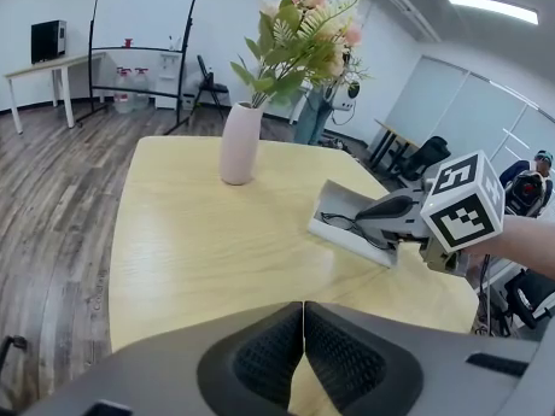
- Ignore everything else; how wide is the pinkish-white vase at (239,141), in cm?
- My estimate is 5.3 cm.
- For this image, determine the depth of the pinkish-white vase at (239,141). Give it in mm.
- 250 mm, roughly.
